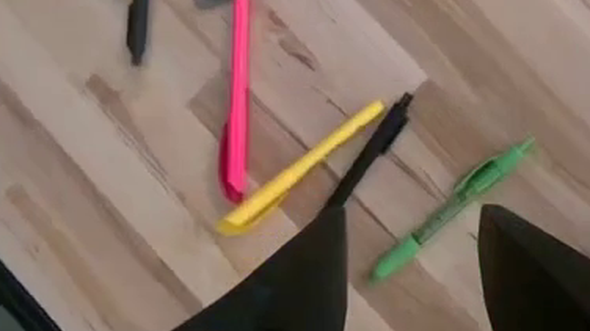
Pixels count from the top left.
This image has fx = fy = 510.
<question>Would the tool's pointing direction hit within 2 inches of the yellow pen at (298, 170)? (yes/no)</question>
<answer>no</answer>
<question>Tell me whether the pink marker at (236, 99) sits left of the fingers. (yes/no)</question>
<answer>yes</answer>
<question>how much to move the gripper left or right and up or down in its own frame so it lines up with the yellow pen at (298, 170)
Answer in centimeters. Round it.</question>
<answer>In the tool frame, pointing the fingers straight at the yellow pen at (298, 170) calls for a shift of 5 centimeters left and 8 centimeters down.</answer>
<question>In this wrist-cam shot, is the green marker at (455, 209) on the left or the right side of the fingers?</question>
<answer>Should be right.</answer>
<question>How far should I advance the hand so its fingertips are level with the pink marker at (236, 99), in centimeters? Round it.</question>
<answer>Roughly 23 centimeters.</answer>
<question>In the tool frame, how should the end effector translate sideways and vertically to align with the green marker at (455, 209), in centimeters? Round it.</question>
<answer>Move 5 centimeters right and 10 centimeters down.</answer>
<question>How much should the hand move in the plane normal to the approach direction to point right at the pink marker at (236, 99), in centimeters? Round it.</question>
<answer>The gripper should go 9 centimeters left and 4 centimeters down.</answer>
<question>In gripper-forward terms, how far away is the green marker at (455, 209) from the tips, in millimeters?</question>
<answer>Approximately 194 millimeters.</answer>
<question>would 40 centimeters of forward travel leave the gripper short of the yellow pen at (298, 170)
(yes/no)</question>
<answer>no</answer>
